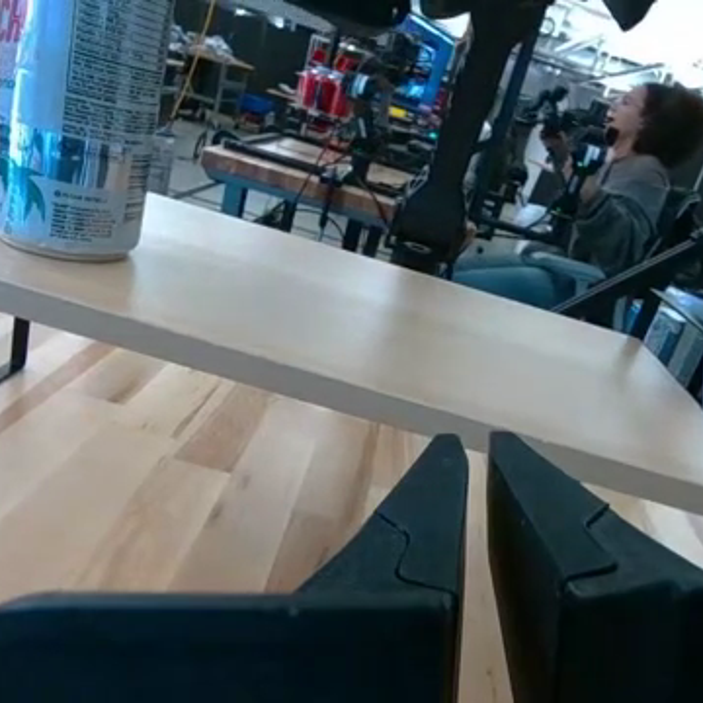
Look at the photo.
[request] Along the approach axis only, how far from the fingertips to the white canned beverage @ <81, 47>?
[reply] 15.1 centimeters forward.
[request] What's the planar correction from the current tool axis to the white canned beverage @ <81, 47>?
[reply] Move the gripper 12.9 centimeters left and 8.3 centimeters up.
